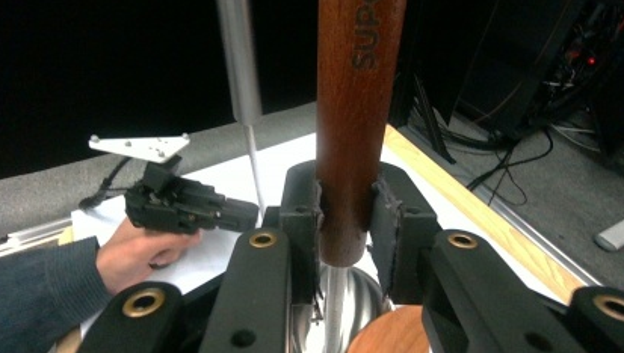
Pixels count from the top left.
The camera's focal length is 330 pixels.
Is the brown handle seen at (360, 122) more than 0.1 feet from where the picture was taken? Yes or no?
yes
closest to cam between the spot at pixel (147, 100) and the spot at pixel (565, 74)? Tell me briefly.
It's the spot at pixel (147, 100).
Give me the range from the camera to the spot at pixel (586, 46). Tell me briefly.
About 5.1 feet.
Which is the more faraway one, the spot at pixel (591, 110) or the spot at pixel (496, 65)? Tell me briefly.
I'd go with the spot at pixel (591, 110).
